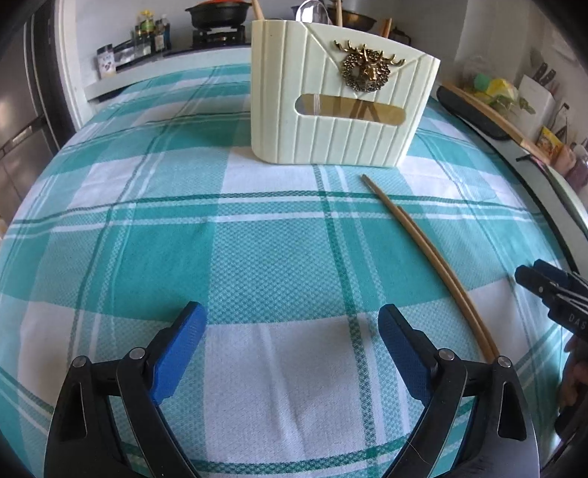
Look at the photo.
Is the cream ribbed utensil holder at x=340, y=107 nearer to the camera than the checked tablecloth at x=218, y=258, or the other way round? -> The checked tablecloth
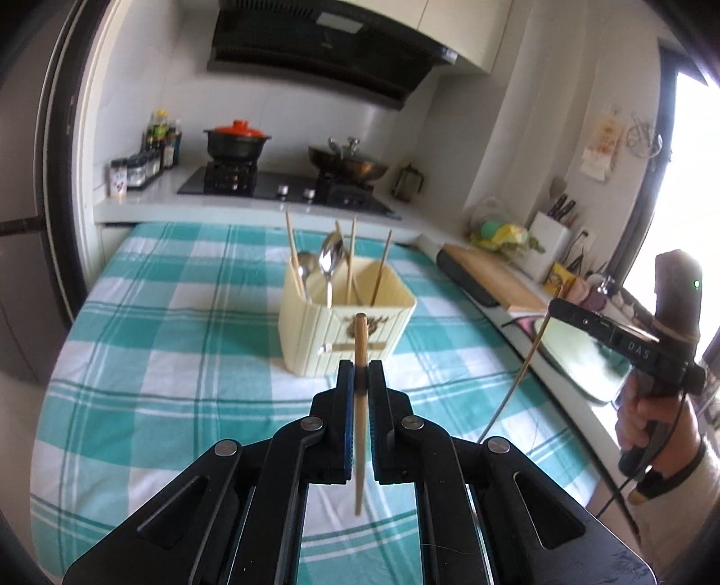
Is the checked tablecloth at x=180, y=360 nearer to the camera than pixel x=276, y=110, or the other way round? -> The checked tablecloth at x=180, y=360
